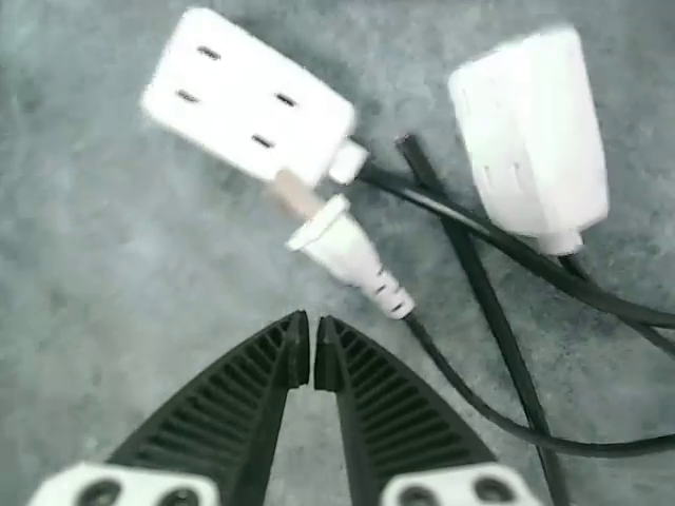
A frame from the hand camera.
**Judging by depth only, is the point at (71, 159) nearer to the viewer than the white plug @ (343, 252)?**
No

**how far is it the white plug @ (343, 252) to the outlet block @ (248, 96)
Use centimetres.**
4.7 centimetres

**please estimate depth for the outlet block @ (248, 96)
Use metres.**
0.122 metres

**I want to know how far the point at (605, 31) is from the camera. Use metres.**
0.140 metres

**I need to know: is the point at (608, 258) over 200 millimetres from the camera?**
No

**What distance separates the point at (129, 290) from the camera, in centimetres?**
15.2 centimetres

